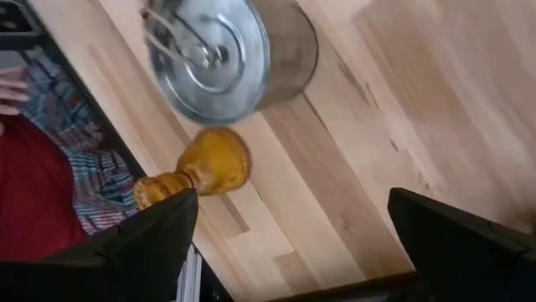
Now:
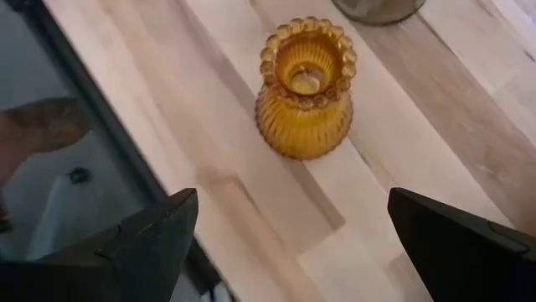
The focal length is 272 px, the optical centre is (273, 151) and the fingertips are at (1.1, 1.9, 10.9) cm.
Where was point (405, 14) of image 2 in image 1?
[291, 95]
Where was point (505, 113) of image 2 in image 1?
[362, 187]
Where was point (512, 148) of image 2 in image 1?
[363, 212]
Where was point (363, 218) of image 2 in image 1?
[259, 230]
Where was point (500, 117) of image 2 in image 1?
[358, 189]
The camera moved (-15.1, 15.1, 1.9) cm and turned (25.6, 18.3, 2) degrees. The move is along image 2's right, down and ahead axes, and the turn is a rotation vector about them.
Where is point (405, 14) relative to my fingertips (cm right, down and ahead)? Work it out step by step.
Match in image 1: (291, 95)
Lens distortion: small
Without the rotation = (291, 95) rotated by (-25.6, -18.3, -2) degrees = (201, 221)
Parallax in y = 221 - 14 = 207 px
Pixels from centre = 221 - 151 = 70 px
Depth = (focal length * move down - pixels from centre * move ahead) / parallax = (272 * 15.1 - 70 * 1.9) / 207 = (4107.2 - 133) / 207 = 3974.2 / 207 = 19.2 cm
Right of the camera ≈ 9.4 cm
Down from the camera ≈ -9.8 cm
Offset = (right, down, depth) - fingertips = (9.4, -9.8, 19.2) - (1.1, 1.9, 10.9) = (8.3, -11.7, 8.3) cm
Between the fingers? no
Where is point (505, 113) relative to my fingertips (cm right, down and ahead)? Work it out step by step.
Match in image 1: (362, 187)
Lens distortion: small
Without the rotation = (362, 187) rotated by (-25.6, -18.3, -2) degrees = (282, 321)
Parallax in x = 282 - 505 = -223 px
Pixels from centre = 282 - 273 = 9 px
Depth = (focal length * move right - pixels from centre * move ahead) / parallax = (272 * (-15.1) - 9 * 1.9) / (-223) = (-4107.2 - 17.1) / (-223) = -4124.3 / (-223) = 18.5 cm
Right of the camera ≈ 16.0 cm
Down from the camera ≈ -2.6 cm
Offset = (right, down, depth) - fingertips = (16.0, -2.6, 18.5) - (1.1, 1.9, 10.9) = (14.9, -4.5, 7.6) cm
Between the fingers? no
